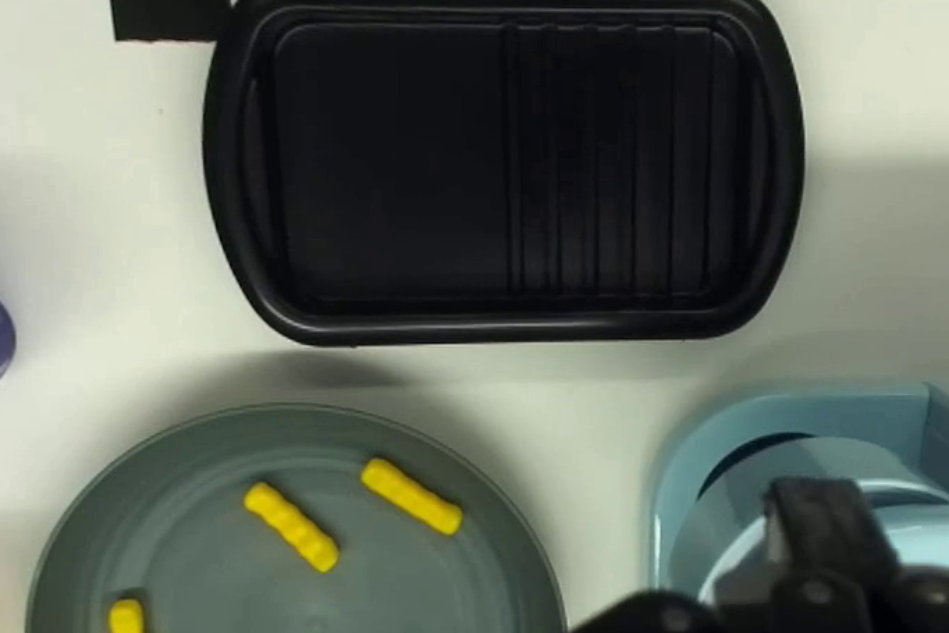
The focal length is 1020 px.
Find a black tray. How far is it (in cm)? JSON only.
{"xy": [503, 148], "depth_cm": 46.2}
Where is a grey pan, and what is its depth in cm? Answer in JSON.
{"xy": [386, 632], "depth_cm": 52.6}
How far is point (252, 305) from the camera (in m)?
0.454
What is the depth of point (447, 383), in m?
0.496
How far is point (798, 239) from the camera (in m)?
0.488
